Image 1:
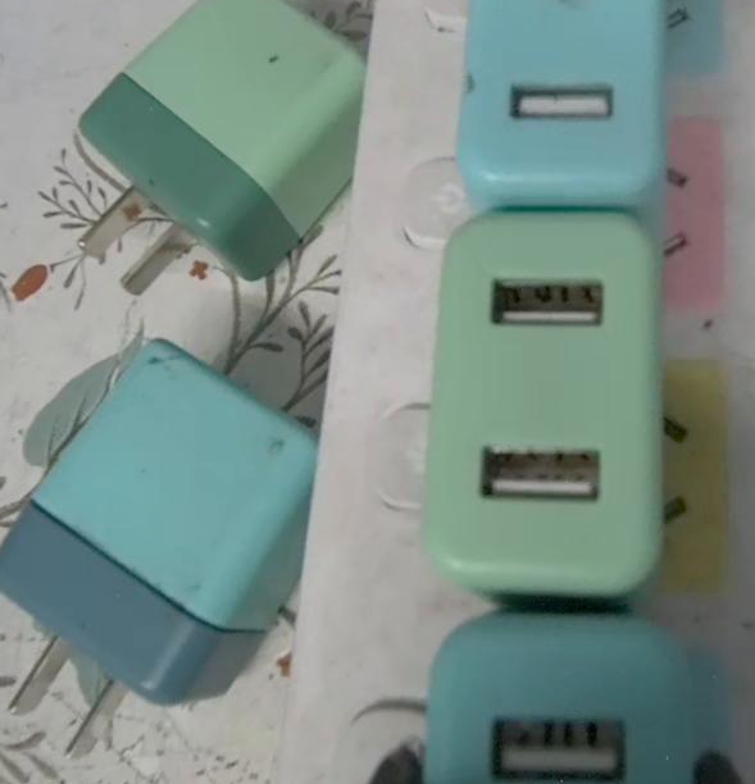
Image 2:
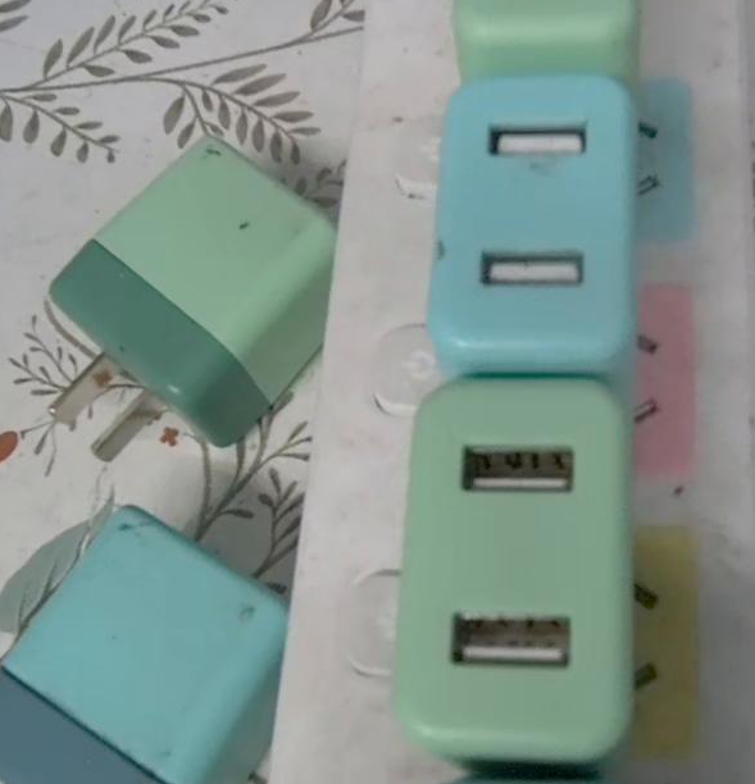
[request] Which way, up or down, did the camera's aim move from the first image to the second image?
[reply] up
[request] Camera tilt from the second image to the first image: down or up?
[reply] down
